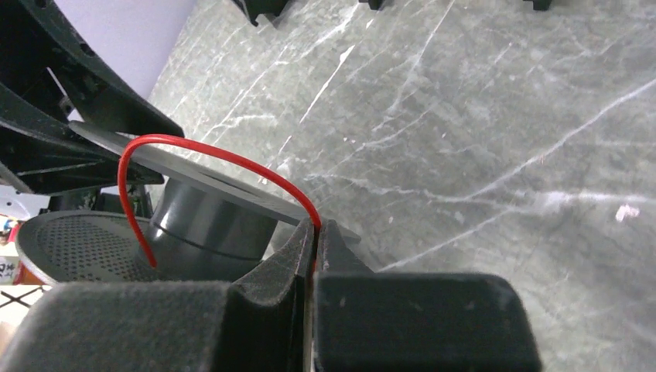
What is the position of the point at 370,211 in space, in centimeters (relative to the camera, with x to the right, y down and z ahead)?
(3.0, 2.2, 28.0)

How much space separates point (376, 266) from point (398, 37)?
0.656 feet

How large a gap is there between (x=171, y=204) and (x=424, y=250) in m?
0.171

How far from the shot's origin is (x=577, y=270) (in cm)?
18.0

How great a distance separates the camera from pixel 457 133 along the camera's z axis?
0.243 m

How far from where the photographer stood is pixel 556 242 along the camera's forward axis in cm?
18.9

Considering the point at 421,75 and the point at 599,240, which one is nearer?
the point at 599,240

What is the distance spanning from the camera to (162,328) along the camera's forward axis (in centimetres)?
3.1

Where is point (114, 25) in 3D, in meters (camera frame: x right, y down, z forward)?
(-0.437, -0.317, 0.661)

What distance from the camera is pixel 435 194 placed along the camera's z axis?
24.4cm

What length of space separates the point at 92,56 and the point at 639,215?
1.100 feet

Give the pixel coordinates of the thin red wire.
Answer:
(216, 153)

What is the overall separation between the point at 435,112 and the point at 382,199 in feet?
0.260

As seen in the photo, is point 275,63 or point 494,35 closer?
point 494,35

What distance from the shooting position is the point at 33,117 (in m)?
0.184

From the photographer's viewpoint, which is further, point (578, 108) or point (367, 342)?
point (578, 108)

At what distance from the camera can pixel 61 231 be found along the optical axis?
203 millimetres

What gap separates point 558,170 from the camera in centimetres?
19.5
